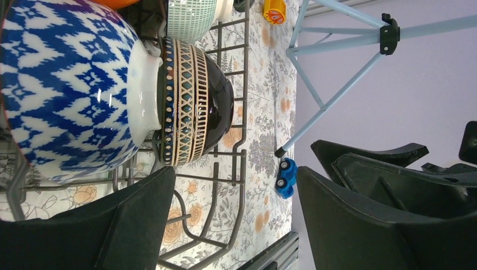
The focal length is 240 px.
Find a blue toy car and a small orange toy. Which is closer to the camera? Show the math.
Blue toy car: at (285, 182), depth ≈ 58.7 cm
Small orange toy: at (279, 16), depth ≈ 52.1 cm
Depths: 52.1 < 58.7
Closer to the camera: small orange toy
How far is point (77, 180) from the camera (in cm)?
19.7
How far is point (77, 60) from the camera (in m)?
0.114
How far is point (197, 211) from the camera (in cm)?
33.3
